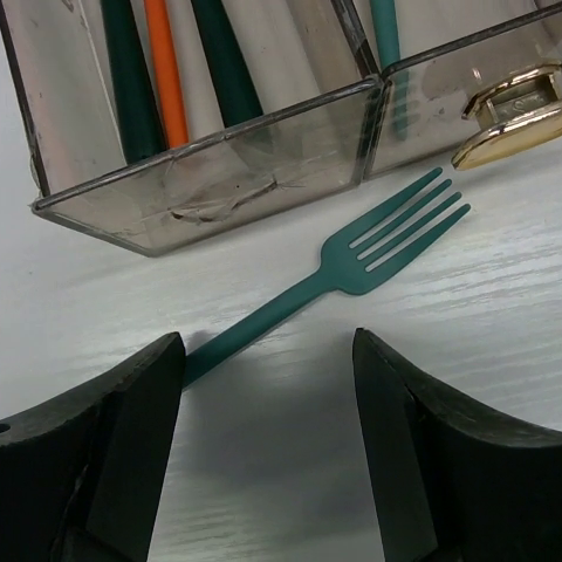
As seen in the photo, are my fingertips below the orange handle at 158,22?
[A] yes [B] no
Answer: A
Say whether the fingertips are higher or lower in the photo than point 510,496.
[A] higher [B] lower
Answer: A
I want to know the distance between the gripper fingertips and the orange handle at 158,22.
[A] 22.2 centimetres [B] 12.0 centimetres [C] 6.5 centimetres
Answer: B
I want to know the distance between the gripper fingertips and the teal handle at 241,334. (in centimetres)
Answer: 1.1 centimetres
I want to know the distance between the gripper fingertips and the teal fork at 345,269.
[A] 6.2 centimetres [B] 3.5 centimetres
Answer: B
